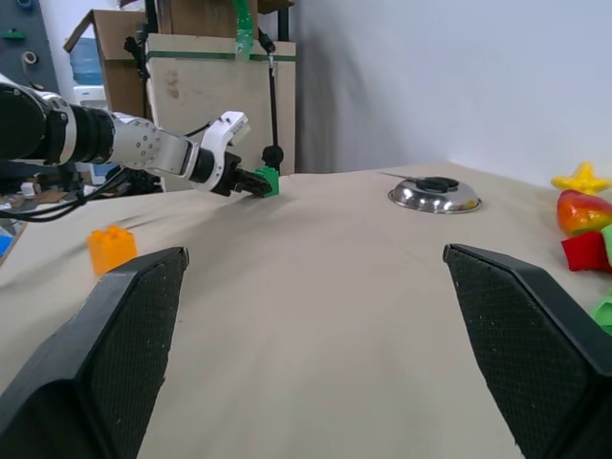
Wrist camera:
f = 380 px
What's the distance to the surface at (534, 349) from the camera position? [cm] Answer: Roughly 6.7 centimeters.
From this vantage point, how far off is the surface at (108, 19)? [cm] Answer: It's 111.6 centimeters away.
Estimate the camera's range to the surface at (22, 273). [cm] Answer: Roughly 36.4 centimeters from the viewpoint.
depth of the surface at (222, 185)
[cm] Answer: The surface at (222, 185) sits about 53.7 centimeters away.
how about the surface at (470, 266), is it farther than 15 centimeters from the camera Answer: no
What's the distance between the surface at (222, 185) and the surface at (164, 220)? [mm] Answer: I get 93 millimeters.
